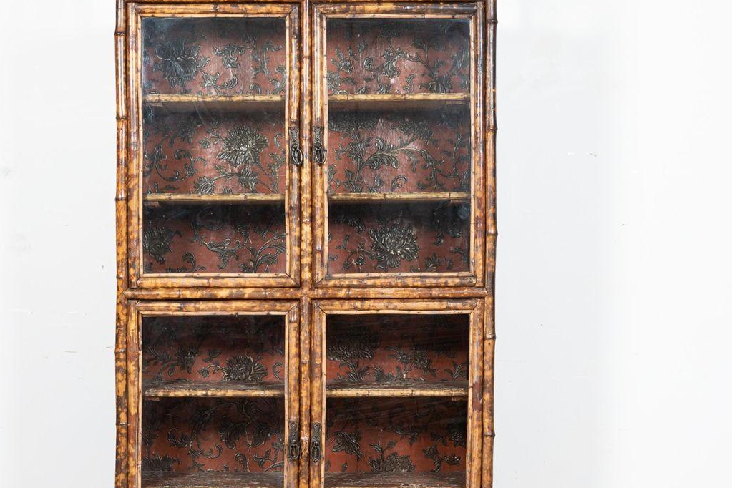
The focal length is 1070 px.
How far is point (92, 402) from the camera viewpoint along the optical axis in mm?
3359

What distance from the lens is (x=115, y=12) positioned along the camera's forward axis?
3.02 metres

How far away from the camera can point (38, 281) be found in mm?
3373

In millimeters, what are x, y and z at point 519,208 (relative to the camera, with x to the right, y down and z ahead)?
(485, -110, 3448)

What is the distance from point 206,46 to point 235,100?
6.6 inches

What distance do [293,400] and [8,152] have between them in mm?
1288

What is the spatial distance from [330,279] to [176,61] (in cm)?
73

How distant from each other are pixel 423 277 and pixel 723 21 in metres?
1.39

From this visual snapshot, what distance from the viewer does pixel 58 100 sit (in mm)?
3403

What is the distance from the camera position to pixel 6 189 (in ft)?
11.1

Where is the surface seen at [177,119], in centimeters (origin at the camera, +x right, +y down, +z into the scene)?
(-52, -34, 294)

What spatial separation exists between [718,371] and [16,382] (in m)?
2.24

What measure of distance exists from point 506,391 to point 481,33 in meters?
1.15

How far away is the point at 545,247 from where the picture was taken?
136 inches

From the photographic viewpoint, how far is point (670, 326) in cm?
346

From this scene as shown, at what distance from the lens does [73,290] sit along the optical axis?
3374mm

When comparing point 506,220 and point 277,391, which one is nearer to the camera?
point 277,391

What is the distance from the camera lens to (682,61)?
3501 mm

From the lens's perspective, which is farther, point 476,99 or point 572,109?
point 572,109

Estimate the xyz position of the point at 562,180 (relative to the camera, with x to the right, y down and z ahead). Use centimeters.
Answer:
(62, -20, 346)
